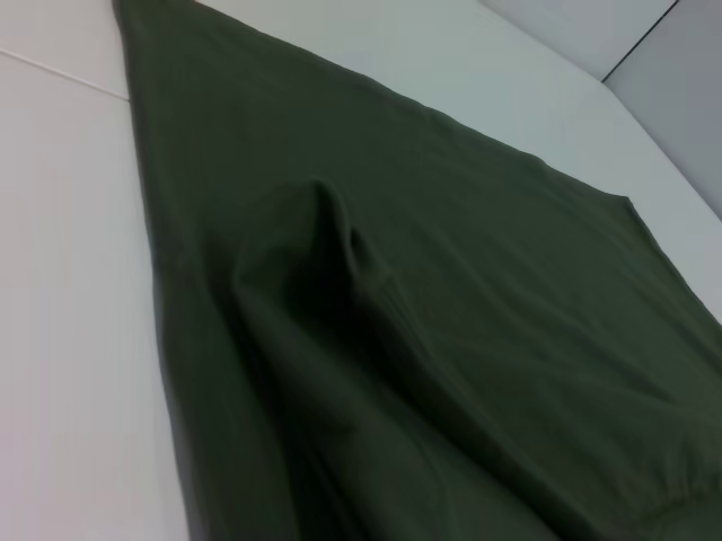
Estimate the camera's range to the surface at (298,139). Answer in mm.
378 millimeters
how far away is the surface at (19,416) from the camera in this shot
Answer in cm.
18.2 centimeters
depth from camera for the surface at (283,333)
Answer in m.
0.252 meters
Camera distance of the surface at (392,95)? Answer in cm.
51.3 centimeters
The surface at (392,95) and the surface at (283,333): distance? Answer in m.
0.309 meters
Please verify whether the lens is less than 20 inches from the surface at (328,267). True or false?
True
